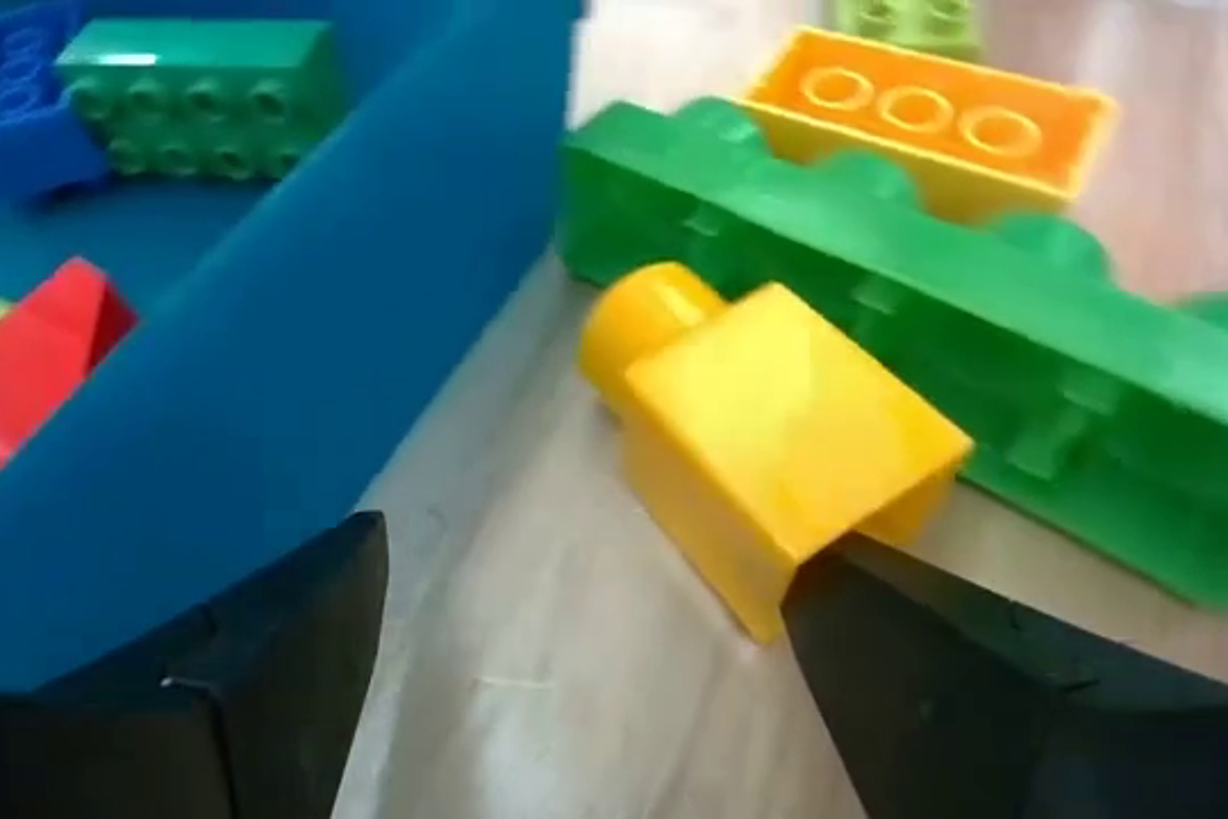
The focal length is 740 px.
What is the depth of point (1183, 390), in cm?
9.7
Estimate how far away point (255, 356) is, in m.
0.093
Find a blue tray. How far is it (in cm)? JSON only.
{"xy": [337, 344], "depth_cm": 10.8}
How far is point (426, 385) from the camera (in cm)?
14.2
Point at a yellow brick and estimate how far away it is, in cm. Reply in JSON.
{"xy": [781, 442], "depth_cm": 9.9}
